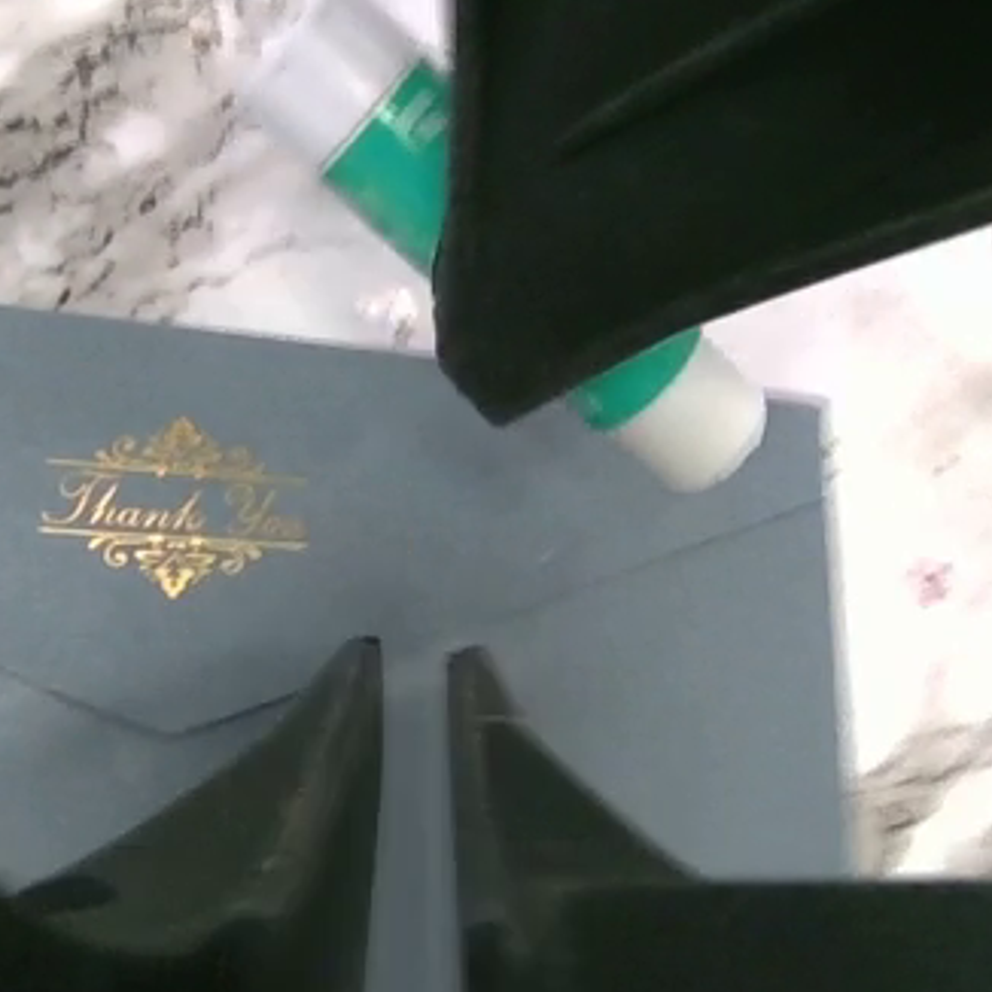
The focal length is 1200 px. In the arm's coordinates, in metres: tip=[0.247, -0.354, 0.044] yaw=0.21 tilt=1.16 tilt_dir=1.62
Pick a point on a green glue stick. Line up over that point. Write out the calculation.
Green glue stick: pixel (351, 95)
Spot straight below the gripper: (362, 695)
Gap right in the image ≈ -0.017 m
Gap up in the image ≈ 0.058 m
Image right, in the arm's axes = (cos(yaw), sin(yaw)) = (cos(0.21), sin(0.21)) = (0.978, 0.208)
Image up, in the arm's axes = (-sin(yaw), cos(yaw)) = (-0.208, 0.978)
Move = gap right × image right + gap up × image up = -0.017 × (0.978, 0.208) + 0.058 × (-0.208, 0.978) = (-0.029, 0.053) m
Goal = tip + move = (0.247, -0.354) + (-0.029, 0.053) = (0.218, -0.301) m
Length of the move = √((-0.029)² + 0.053²) = 0.060 m
Lined up before the move (within 0.02 m)? 0.060 ≥ 0.02, so no
